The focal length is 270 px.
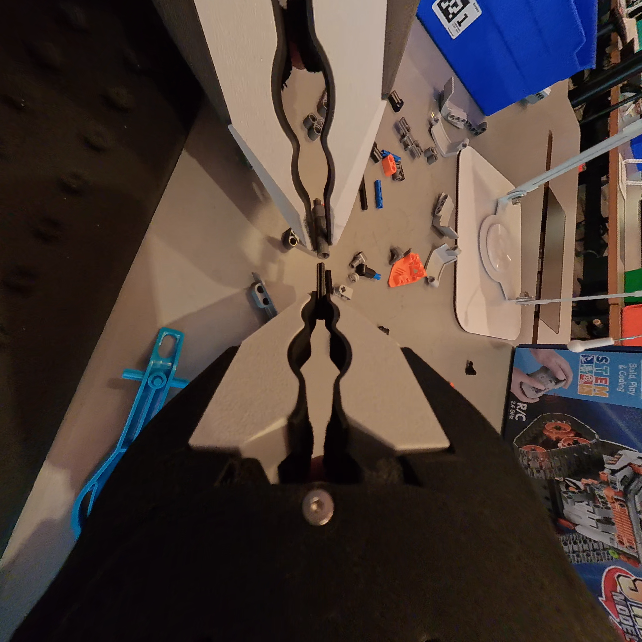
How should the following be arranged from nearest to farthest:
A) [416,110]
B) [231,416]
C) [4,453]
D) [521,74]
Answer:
[231,416] → [4,453] → [416,110] → [521,74]

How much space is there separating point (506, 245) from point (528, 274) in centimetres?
10.3

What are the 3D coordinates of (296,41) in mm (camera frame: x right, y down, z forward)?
(-11, -119, 115)

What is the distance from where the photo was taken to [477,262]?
326 millimetres

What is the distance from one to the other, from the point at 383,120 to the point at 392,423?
278 millimetres

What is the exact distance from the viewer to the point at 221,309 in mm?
160

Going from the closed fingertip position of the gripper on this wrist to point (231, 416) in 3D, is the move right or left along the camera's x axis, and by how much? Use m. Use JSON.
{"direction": "left", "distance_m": 0.024}

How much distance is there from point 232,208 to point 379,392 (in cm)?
14.5

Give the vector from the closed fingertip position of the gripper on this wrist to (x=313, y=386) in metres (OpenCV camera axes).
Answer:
(-0.006, 0.061, 0.041)

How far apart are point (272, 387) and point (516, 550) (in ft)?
0.20

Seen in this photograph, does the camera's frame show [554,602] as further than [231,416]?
No

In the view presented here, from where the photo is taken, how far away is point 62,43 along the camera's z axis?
10.9 centimetres

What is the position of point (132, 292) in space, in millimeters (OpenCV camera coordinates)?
(-95, -14, 135)

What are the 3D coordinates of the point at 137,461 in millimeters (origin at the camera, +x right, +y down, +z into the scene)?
(-41, 31, 60)

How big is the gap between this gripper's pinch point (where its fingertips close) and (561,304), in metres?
0.57

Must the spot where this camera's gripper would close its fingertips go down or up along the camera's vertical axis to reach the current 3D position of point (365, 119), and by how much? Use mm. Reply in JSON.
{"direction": "up", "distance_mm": 65}

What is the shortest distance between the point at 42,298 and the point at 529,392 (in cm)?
44.8

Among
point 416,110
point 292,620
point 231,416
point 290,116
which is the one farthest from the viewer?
point 416,110

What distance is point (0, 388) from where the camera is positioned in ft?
0.31

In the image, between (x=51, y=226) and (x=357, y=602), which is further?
(x=51, y=226)

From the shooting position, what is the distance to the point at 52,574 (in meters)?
0.12

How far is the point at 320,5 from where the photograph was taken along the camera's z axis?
8.9 cm

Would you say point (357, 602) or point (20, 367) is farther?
point (20, 367)

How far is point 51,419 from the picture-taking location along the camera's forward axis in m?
0.11

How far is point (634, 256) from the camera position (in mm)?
1588

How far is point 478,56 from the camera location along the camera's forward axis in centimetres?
29.9

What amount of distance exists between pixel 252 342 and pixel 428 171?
28.5cm
